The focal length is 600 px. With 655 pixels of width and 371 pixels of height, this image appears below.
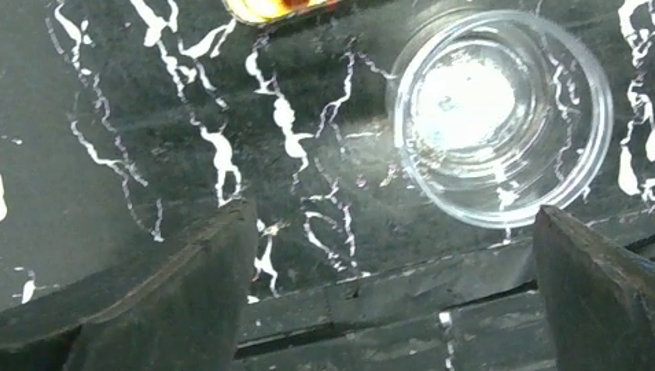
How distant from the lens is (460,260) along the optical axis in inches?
12.07

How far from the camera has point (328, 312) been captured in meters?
0.320

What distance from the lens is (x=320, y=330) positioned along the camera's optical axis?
323 mm

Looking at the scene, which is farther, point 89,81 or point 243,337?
point 243,337

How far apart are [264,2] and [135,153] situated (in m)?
0.092

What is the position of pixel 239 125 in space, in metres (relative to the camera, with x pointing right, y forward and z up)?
(-0.039, 0.279, 0.028)

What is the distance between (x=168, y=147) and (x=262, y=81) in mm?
54

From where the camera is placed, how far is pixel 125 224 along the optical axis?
0.296 m

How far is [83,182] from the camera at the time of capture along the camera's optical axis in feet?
0.948

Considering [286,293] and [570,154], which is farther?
[286,293]

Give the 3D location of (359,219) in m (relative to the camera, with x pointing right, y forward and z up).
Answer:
(0.016, 0.295, -0.016)

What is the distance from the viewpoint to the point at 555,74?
10.62 inches

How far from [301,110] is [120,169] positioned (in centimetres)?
8.8

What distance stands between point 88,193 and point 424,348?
0.612 ft

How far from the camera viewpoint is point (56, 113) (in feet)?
0.913

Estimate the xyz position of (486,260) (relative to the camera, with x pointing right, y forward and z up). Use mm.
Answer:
(84, 308, -39)

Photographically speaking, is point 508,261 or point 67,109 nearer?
point 67,109

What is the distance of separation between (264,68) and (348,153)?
2.17 inches

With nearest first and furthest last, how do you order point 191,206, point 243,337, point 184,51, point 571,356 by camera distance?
point 571,356, point 184,51, point 191,206, point 243,337

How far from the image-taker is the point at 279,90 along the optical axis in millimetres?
274

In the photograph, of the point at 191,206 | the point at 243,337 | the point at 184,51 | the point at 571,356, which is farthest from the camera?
the point at 243,337

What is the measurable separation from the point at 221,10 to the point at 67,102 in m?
0.080

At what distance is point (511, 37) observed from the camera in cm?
26.5
